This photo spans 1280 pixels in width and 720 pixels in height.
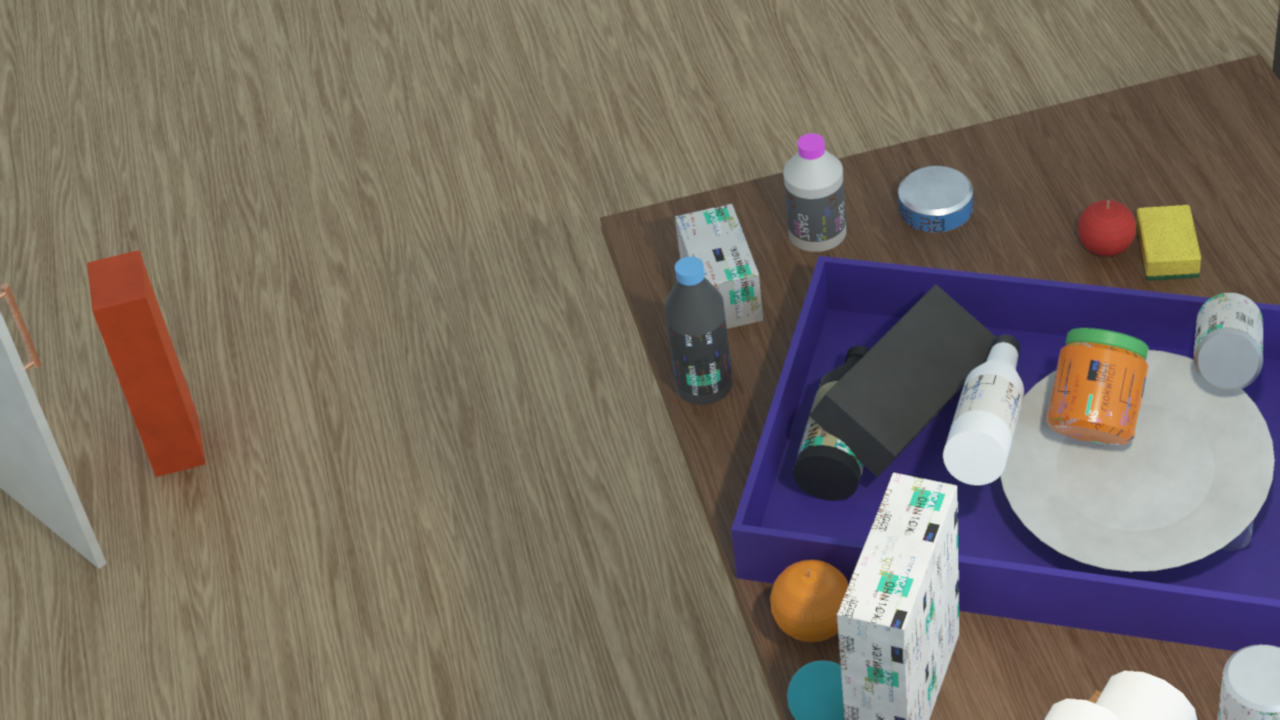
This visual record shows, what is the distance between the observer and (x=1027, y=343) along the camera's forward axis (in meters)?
2.484

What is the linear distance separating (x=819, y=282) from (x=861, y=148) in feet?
4.835

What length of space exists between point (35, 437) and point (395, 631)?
580 mm

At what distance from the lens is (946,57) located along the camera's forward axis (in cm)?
407.5

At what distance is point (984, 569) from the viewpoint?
2186 millimetres

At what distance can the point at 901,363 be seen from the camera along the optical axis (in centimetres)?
235.2

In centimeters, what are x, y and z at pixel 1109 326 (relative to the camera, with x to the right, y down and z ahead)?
(50.3, -3.6, 245.8)

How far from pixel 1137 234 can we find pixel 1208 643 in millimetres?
581

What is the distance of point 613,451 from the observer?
3487 millimetres

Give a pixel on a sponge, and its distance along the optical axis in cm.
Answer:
(1168, 243), 253.0 cm

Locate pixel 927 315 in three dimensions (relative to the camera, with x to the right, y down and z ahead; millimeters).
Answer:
(301, -47, 2398)

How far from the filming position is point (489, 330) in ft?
12.154

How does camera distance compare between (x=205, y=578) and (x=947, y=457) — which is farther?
(x=205, y=578)

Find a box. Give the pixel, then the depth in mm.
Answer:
(723, 260), 2527 mm

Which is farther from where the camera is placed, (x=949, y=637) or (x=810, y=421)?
(x=810, y=421)

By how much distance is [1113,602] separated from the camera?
7.117 feet

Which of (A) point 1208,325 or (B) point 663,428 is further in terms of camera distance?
(B) point 663,428

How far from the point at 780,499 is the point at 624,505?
1059 millimetres

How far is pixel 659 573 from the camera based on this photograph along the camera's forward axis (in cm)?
330.7
